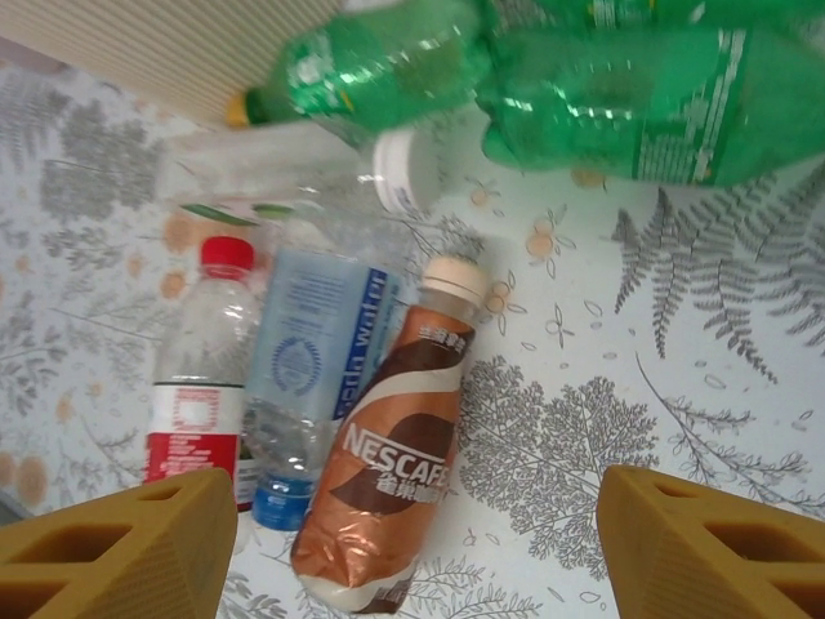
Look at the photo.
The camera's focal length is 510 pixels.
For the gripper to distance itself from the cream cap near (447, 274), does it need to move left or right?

left

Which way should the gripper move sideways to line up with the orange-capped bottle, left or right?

left

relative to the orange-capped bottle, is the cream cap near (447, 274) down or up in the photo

up

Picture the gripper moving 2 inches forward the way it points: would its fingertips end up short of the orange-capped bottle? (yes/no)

yes

